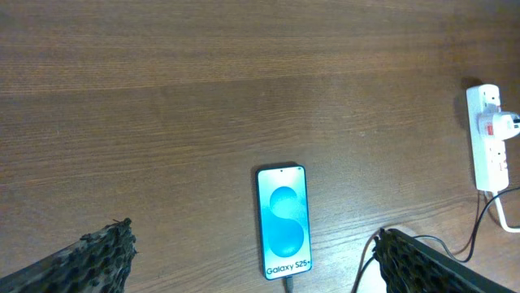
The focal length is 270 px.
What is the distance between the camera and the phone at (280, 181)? 0.378 m
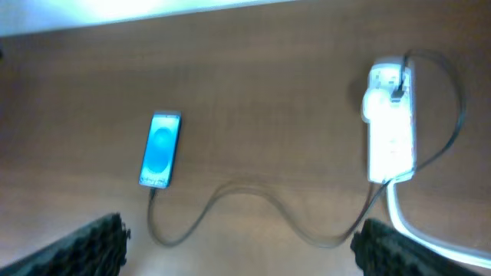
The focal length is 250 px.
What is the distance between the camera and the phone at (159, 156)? 0.547 m
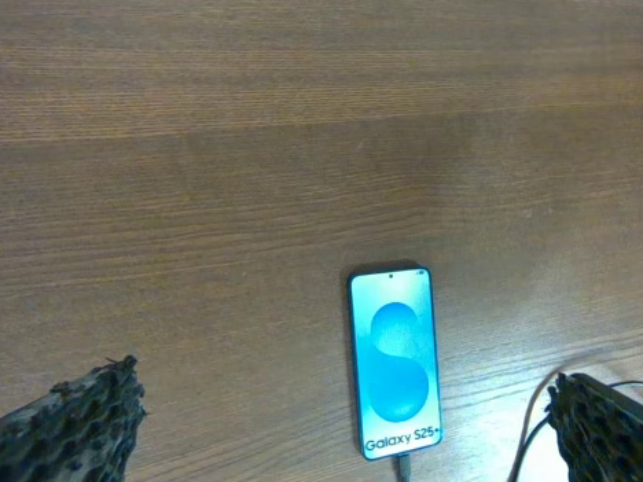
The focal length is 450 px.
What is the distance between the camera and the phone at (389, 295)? 0.378 m
